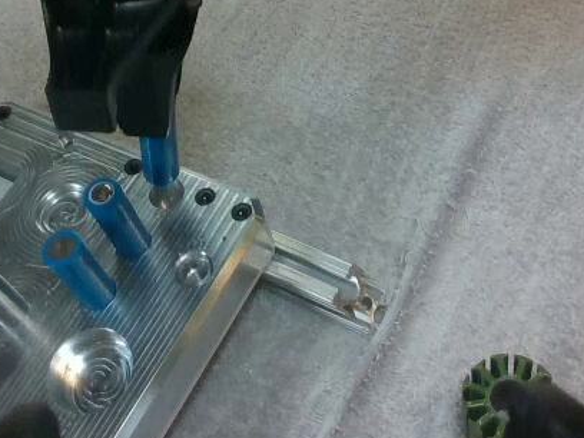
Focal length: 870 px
Looking at a see-through print of this image from behind, is the green-and-black toothed wheel to the right or left of the blue cylinder near <66, 255>? Answer: left
If the robot collected items in top-down order as shown in the photo, which of the blue cylinder near <66, 255> or the green-and-black toothed wheel would be collected earlier? Answer: the blue cylinder
Would denying that the green-and-black toothed wheel is to the right of the blue cylinder near <66, 255> be a mistake? Answer: yes
